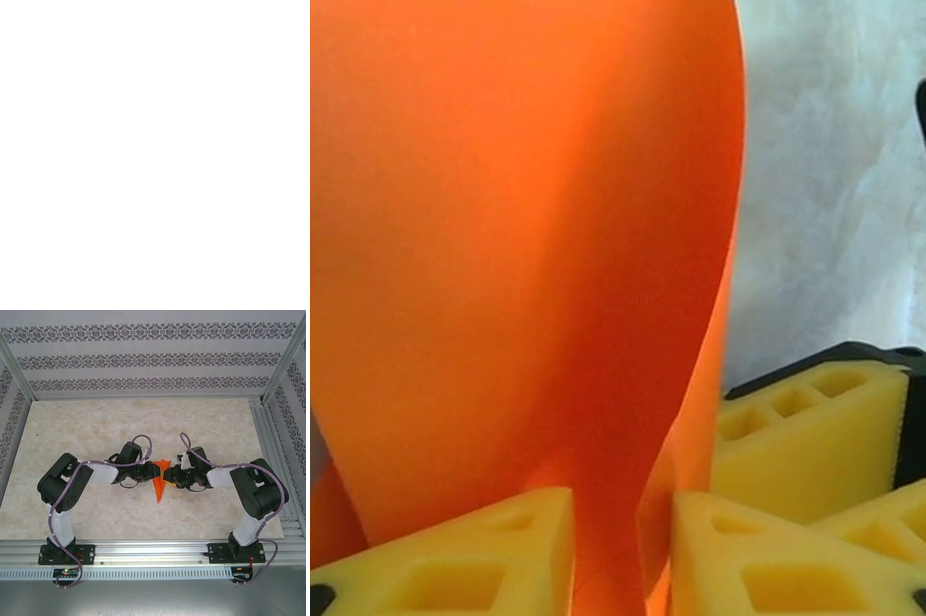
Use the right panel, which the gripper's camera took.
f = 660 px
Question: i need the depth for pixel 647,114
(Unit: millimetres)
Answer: 106 mm

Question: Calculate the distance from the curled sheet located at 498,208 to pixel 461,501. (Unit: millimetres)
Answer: 40 mm

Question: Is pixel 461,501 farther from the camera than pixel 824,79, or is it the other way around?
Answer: pixel 824,79

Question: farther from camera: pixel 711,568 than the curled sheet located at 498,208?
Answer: no

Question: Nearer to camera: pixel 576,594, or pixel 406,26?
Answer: pixel 406,26

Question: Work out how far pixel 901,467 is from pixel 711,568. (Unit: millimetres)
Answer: 79 mm

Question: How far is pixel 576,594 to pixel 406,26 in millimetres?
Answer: 80 mm

